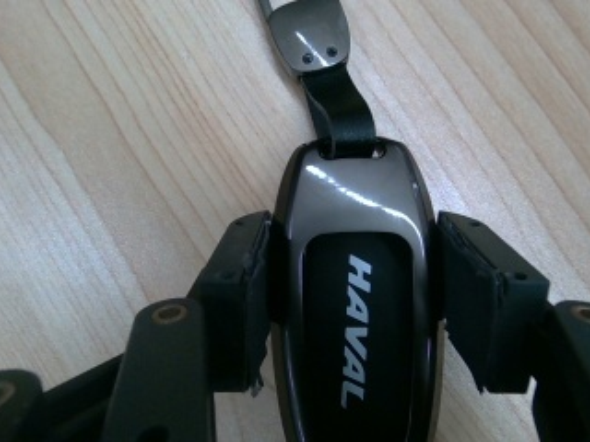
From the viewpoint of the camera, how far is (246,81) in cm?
11.5

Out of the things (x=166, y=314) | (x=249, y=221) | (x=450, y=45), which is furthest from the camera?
(x=450, y=45)

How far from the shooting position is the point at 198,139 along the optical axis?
0.115 m

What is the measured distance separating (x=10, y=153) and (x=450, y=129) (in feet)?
0.411

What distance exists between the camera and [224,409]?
0.109m

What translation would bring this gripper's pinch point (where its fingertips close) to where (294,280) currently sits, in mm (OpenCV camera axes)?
(-16, 6, -28)

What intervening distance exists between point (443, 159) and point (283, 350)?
68mm

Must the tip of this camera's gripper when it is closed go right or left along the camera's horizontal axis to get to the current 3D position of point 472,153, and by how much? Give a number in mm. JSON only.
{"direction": "right", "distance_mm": 34}

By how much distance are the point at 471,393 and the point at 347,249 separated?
5.9 cm

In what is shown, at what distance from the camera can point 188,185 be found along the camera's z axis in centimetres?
11.5

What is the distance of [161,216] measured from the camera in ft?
0.376

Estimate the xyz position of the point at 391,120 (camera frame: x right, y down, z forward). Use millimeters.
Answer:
(27, -28, 112)

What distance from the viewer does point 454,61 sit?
111 mm

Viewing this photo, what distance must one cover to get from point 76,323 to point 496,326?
0.107m

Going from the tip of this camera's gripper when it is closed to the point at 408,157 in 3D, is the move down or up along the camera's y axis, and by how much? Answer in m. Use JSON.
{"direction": "up", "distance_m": 0.020}

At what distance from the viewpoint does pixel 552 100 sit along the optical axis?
0.356 feet

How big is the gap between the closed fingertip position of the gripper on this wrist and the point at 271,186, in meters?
0.027

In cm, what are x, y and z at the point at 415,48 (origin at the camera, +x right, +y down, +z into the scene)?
(3.5, -4.9, 11.2)

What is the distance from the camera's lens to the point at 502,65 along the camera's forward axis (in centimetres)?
11.0

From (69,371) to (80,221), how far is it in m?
0.041

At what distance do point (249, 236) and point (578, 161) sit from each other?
9.4cm

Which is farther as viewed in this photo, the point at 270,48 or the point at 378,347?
the point at 270,48

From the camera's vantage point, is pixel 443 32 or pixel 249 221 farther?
pixel 443 32

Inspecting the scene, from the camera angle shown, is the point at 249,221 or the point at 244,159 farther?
the point at 244,159

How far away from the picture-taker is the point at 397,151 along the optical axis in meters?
0.085

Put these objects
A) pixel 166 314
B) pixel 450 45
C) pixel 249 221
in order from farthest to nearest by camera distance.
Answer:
pixel 450 45
pixel 249 221
pixel 166 314

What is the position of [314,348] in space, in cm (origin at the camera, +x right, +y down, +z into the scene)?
(0.4, 2.6, 8.2)
